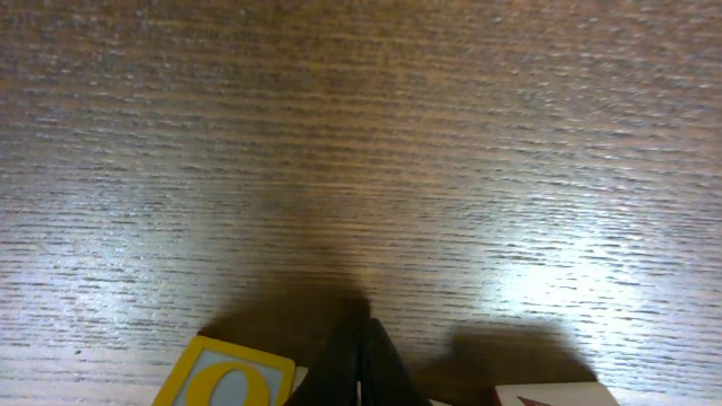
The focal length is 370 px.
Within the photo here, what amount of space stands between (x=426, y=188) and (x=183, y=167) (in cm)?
5.6

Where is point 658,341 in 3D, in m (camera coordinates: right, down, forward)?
(0.082, 0.038, 0.099)

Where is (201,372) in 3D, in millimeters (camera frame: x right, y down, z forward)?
(-40, 43, 92)

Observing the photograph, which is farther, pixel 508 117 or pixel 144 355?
pixel 144 355

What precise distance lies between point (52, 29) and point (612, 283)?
0.138 meters

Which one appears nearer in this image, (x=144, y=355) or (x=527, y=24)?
(x=527, y=24)

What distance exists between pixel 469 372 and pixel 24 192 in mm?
125

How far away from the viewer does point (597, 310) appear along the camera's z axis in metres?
0.095

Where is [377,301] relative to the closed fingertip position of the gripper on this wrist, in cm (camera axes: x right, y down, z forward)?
(0.5, -0.9, 0.1)

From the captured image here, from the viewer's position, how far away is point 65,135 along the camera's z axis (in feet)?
0.265

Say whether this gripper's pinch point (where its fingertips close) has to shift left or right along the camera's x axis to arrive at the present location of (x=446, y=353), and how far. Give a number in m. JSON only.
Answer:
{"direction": "right", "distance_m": 0.025}

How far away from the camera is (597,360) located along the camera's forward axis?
0.335ft

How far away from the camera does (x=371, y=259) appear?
0.091 metres

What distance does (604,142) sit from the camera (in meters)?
0.078

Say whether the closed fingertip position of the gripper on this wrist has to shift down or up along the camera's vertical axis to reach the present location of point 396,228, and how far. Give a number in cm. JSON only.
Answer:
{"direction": "up", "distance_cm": 2.8}

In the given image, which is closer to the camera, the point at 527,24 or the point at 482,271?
the point at 527,24

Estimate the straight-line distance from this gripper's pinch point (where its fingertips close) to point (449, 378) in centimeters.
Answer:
3.4

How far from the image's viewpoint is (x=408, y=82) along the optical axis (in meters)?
0.074

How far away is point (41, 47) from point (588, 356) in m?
0.152

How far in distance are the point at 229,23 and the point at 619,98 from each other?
0.080 meters

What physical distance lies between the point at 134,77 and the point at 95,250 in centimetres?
4.7

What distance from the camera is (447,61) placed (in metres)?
0.072

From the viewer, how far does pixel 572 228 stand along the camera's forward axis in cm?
8.6

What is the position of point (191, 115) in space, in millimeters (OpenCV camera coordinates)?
(-36, -18, 78)

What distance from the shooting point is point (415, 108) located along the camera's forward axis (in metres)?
0.076
